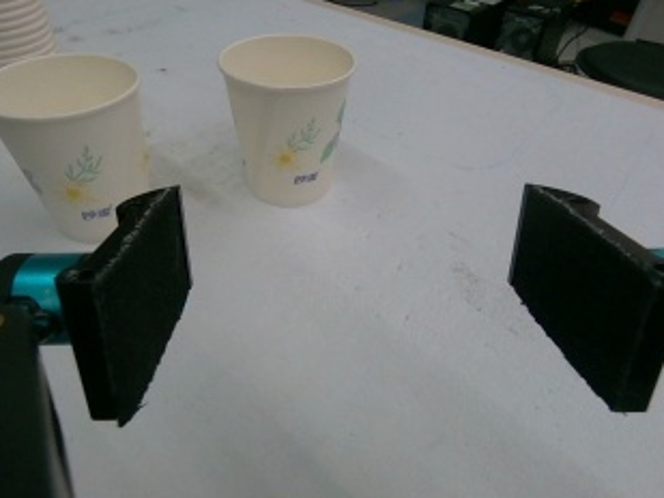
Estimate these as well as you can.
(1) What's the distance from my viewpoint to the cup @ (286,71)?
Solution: about 27.7 centimetres
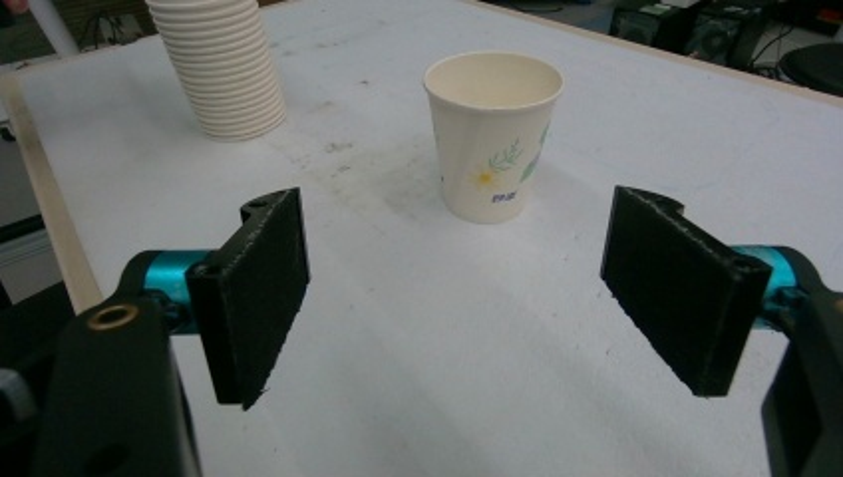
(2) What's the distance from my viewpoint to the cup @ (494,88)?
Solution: about 25.6 centimetres
